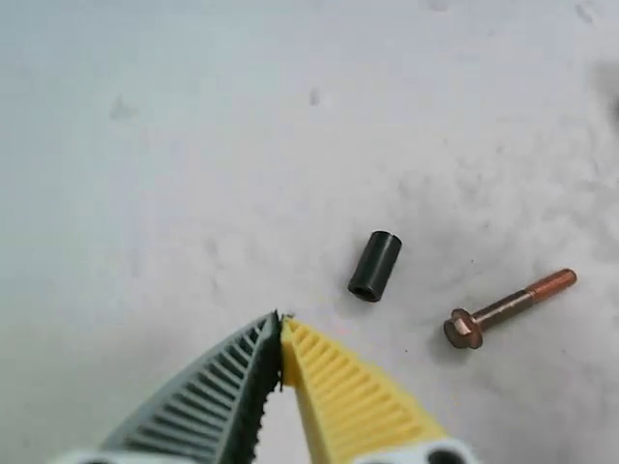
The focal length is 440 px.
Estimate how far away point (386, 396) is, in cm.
9.0
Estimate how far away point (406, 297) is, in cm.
21.8
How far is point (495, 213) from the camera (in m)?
0.237
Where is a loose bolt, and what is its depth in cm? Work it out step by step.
Position in the image: (508, 309)
Opposite edges: (446, 336), (557, 294)
Size in pixels = √((557 − 446)² + (336 − 294)²) = 119 px
Real size ≈ 6.0 cm
Depth = focal length × real size / size in pixels = 440 × 6.0 / 119 = 22.2 cm
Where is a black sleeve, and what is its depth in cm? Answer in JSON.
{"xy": [374, 266], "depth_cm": 21.3}
